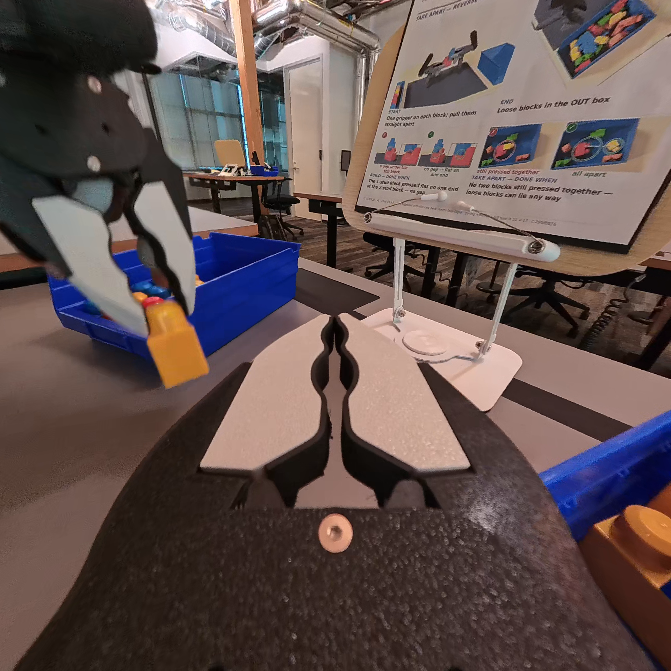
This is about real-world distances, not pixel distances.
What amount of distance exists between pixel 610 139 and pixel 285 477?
0.329 meters

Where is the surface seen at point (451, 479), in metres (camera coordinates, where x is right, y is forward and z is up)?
(0.026, 0.062, -0.032)

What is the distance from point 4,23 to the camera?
9.8cm

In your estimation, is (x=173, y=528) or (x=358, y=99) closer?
(x=173, y=528)

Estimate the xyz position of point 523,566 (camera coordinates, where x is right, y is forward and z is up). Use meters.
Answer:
(0.030, 0.046, -0.037)

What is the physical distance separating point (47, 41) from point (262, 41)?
6072 millimetres

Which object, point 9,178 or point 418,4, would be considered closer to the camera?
point 9,178

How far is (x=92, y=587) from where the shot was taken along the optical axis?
0.152ft

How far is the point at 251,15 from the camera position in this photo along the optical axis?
3650mm

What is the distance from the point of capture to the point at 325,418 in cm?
7.6

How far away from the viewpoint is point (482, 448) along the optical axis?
6.8 centimetres

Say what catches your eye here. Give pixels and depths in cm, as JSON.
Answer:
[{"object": "grey desk", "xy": [54, 381], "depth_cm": 32.6}, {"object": "tan block", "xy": [639, 544], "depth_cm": 15.2}, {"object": "document stand", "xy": [490, 366], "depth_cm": 36.6}]

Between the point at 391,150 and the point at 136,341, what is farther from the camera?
the point at 391,150

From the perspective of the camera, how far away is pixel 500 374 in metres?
0.353

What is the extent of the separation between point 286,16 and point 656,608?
5196 mm

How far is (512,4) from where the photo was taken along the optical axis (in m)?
0.260

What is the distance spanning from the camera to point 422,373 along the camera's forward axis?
0.091 m

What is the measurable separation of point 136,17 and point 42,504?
0.994ft
